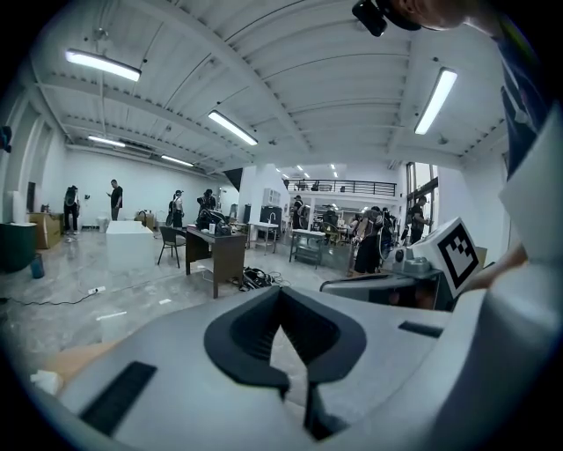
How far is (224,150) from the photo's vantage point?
11.516ft

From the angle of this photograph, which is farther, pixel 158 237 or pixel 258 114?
pixel 158 237

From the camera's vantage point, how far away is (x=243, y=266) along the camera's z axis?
1.698m

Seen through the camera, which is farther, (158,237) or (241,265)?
(158,237)

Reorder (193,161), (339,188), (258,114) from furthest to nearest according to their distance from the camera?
(339,188), (193,161), (258,114)

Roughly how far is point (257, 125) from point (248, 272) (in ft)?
9.312

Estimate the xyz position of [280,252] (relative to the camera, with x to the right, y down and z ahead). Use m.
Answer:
(0.022, 0.852, 3.649)

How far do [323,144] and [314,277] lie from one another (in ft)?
9.871

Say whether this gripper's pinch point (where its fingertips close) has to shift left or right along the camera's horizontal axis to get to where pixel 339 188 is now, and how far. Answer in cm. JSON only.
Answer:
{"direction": "right", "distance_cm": 234.8}

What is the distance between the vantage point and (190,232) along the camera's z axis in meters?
1.594

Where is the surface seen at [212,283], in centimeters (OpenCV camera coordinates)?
(-94.8, 86.9, 166.7)

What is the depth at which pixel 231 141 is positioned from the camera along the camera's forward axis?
3126 millimetres

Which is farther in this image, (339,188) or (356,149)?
(339,188)

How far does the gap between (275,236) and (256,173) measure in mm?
2035

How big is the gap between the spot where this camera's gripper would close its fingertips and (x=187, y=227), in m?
1.988

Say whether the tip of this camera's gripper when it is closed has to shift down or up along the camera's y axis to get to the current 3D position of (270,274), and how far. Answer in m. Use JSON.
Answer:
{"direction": "down", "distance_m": 0.880}

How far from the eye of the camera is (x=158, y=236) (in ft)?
10.662

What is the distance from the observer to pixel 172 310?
97.8cm

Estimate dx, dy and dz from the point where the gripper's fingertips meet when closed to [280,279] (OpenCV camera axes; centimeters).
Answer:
(0.5, 90.3, 197.9)

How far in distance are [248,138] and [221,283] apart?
8.838 ft

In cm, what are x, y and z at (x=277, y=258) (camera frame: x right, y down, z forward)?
(-4.6, 90.9, 322.0)

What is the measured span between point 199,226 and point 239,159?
3466 millimetres

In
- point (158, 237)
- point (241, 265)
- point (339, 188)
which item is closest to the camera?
point (241, 265)

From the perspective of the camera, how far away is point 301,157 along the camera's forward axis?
327.9 cm

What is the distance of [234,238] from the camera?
1.510 meters

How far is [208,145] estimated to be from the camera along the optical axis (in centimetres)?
328.2

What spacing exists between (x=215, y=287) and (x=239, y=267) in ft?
1.297
